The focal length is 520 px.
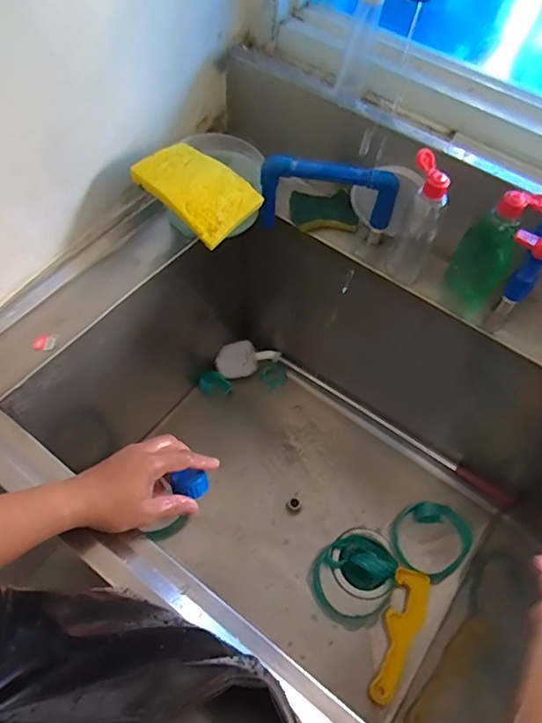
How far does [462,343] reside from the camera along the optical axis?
3.420 feet

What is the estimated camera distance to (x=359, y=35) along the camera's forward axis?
68.4 centimetres

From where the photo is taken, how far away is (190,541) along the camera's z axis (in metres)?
0.896

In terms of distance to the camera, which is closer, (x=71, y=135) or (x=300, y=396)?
(x=71, y=135)

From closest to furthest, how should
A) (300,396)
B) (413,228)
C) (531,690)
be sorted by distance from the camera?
(531,690) → (413,228) → (300,396)

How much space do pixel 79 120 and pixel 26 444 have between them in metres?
0.374

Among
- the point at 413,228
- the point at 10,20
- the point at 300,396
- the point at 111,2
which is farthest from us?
the point at 300,396

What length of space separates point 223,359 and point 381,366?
1.077ft

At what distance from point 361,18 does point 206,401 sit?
68.4 cm

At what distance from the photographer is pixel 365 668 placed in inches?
31.58

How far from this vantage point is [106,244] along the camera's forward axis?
722mm

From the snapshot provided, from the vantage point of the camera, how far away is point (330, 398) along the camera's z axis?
1.050m

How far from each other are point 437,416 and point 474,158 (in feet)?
1.871

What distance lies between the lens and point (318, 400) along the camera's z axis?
1045 mm

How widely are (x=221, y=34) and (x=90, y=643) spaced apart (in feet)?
2.560

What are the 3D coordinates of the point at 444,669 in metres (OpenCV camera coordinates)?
(0.258, 0.458, 0.775)

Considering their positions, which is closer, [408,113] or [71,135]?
[71,135]

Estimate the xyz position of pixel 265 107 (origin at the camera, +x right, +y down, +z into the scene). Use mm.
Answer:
(-8, -372, 766)

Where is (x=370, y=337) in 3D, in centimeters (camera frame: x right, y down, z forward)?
(20.4, -4.9, 106.6)

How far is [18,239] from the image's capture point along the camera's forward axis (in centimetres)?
62.7

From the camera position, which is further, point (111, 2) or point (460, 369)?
point (460, 369)

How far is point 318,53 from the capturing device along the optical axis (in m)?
0.739

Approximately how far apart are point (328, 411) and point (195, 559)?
1.215 ft
